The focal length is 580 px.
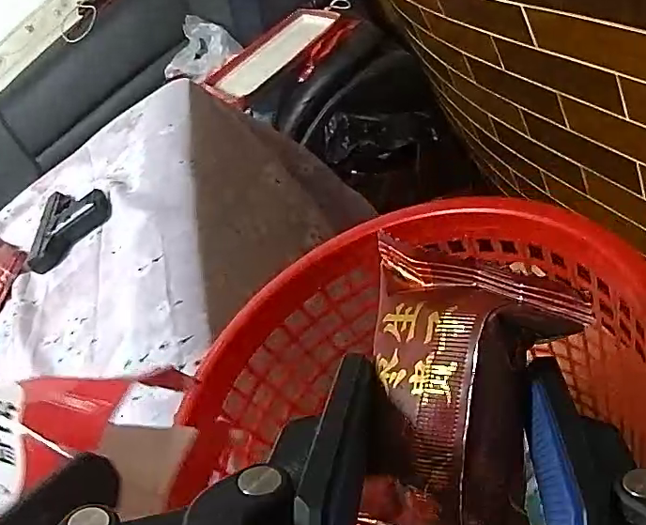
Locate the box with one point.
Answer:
(79, 410)

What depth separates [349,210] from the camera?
94.4cm

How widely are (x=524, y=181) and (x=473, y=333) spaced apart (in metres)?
0.764

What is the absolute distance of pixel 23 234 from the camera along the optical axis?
0.672 metres

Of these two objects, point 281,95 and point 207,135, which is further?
point 281,95

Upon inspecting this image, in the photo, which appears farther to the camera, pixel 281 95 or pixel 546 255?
pixel 281 95

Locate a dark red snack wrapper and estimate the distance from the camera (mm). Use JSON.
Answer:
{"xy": [454, 382], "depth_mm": 103}

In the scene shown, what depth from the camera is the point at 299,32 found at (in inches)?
46.82

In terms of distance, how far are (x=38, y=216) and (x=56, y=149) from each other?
100.6 cm

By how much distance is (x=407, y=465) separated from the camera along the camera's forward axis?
103 mm

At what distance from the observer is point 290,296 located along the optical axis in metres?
0.271

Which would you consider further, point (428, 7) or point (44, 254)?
point (428, 7)

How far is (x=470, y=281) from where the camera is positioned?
0.375 feet

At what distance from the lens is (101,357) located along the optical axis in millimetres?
389

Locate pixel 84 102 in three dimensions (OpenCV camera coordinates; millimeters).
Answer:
(-700, -434, 1515)

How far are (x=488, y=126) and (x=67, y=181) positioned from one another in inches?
23.49

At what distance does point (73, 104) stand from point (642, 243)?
1.493 meters

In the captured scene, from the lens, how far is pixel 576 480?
7.4 centimetres

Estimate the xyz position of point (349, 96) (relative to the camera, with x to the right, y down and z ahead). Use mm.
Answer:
(46, -320, 1085)
